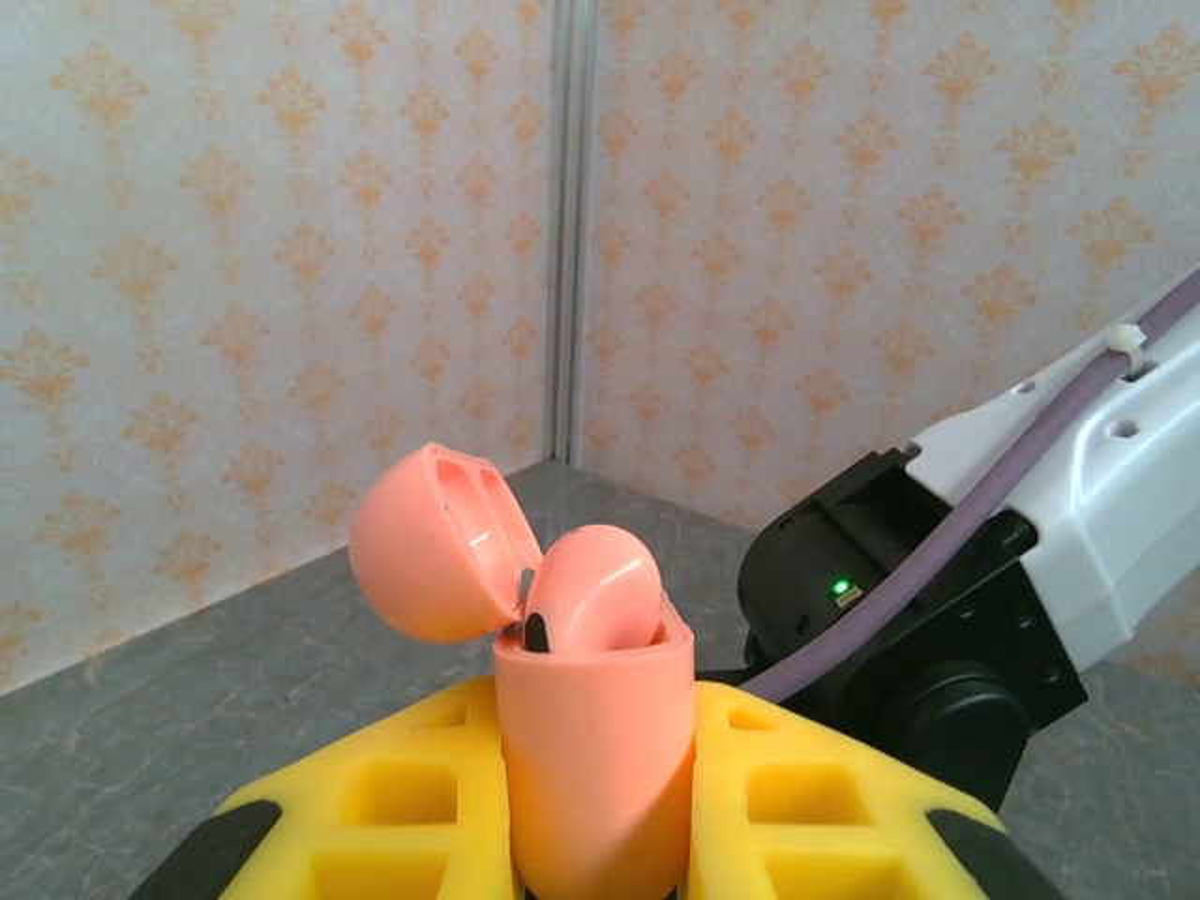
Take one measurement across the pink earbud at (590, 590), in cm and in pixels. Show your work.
Real size ≈ 1.5 cm
Edge pixels: (529, 590), (662, 590)
Size in pixels = 662 − 529 = 133 px
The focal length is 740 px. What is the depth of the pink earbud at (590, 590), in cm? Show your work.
Distance = focal length × real size ÷ size in pixels = 740 × 1.5 ÷ 133 = 8.3 cm
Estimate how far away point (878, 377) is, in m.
0.741
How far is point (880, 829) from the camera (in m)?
0.066
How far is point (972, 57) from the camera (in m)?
0.622
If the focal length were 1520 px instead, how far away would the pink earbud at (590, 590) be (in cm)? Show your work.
Distance = focal length × real size ÷ size in pixels = 1520 × 1.5 ÷ 133 = 17.1 cm
